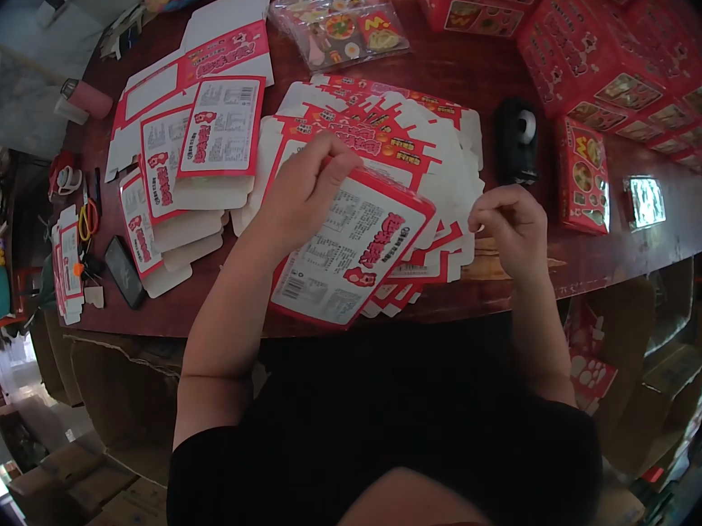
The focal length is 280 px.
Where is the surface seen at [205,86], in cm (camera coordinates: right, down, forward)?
(-25.0, -30.1, 35.7)

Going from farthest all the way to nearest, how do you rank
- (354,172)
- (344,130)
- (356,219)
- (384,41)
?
1. (384,41)
2. (344,130)
3. (356,219)
4. (354,172)

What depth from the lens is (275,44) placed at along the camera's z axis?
43.0 cm

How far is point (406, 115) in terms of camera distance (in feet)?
1.104

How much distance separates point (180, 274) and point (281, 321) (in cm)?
21.0

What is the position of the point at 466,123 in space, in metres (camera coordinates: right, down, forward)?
(0.199, -0.237, 0.403)

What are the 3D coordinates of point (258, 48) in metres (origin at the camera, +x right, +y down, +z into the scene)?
(-0.188, -0.435, 0.419)

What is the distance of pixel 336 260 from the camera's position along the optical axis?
299 mm

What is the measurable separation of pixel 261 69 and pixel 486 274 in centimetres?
54.3

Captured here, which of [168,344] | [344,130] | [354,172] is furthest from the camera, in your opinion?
[168,344]

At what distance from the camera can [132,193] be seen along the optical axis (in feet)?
1.373

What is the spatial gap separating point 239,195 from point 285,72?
27.3 centimetres

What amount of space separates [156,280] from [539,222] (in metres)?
0.585

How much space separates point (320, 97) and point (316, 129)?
11.9 cm

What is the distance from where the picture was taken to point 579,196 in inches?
13.76

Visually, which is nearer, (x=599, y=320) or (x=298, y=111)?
(x=298, y=111)

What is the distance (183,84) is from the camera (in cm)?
43.1

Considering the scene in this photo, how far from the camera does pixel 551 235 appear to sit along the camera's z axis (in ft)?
1.453

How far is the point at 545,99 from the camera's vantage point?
0.377 m

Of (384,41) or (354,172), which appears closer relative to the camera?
(354,172)

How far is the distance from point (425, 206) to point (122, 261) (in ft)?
1.954

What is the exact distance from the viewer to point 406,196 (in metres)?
0.256

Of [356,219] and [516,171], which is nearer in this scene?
[356,219]
